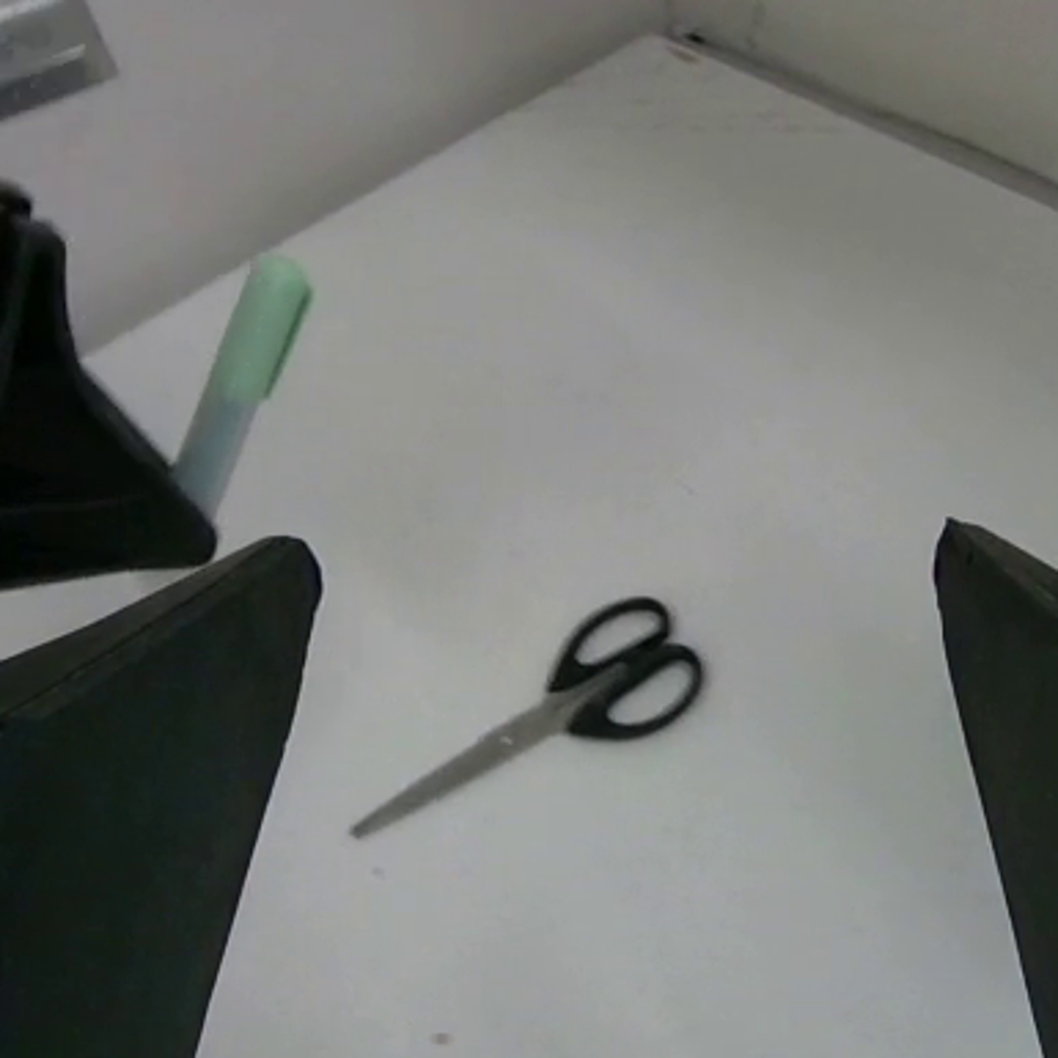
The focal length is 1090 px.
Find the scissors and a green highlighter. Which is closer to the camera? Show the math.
Scissors: at (586, 688), depth ≈ 45.9 cm
Green highlighter: at (276, 298), depth ≈ 34.0 cm
Compare the depths: 34.0 < 45.9
Closer: green highlighter
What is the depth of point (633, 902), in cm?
39.7
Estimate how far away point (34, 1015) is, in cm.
8.4
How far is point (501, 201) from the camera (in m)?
0.740
